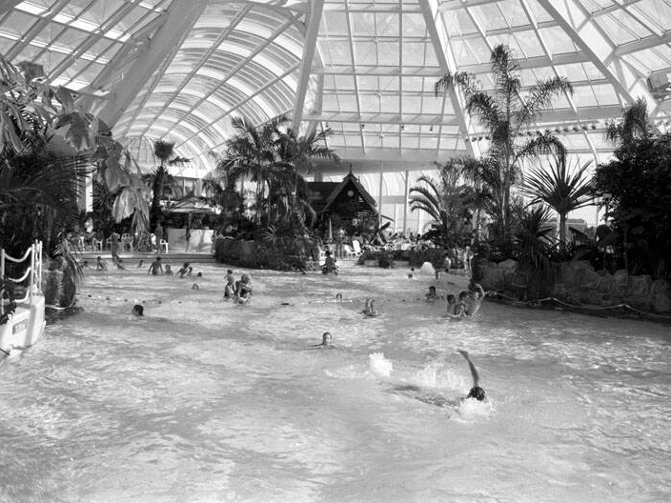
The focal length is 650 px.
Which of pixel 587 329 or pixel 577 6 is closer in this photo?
pixel 587 329

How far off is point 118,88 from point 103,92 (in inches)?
33.9

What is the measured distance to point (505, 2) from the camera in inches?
889

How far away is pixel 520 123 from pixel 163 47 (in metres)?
12.2

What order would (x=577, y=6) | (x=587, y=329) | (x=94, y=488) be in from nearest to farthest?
1. (x=94, y=488)
2. (x=587, y=329)
3. (x=577, y=6)

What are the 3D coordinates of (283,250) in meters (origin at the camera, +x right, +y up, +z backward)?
(-1.69, 0.05, -21.34)

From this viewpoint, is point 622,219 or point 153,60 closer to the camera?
point 622,219

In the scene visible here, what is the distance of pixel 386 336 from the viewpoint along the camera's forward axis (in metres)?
9.86

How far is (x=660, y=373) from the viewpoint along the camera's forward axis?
7411mm

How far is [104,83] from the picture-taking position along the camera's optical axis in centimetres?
2317

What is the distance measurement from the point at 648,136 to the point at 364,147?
25.1m

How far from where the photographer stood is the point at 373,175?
156ft

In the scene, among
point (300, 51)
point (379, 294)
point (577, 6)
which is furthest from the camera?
point (300, 51)

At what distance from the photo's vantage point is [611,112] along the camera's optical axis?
84.3 feet

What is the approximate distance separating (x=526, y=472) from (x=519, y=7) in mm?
21342

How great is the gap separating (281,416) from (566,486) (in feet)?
7.84

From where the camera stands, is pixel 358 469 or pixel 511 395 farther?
pixel 511 395

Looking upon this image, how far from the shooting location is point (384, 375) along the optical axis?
282 inches

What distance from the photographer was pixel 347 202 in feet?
113

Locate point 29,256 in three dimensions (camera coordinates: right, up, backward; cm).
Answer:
(-413, -7, -885)

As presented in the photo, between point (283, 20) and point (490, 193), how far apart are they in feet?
48.3

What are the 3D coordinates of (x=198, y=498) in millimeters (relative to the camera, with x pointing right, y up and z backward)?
(-839, -1519, -4021)

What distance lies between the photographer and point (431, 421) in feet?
18.3
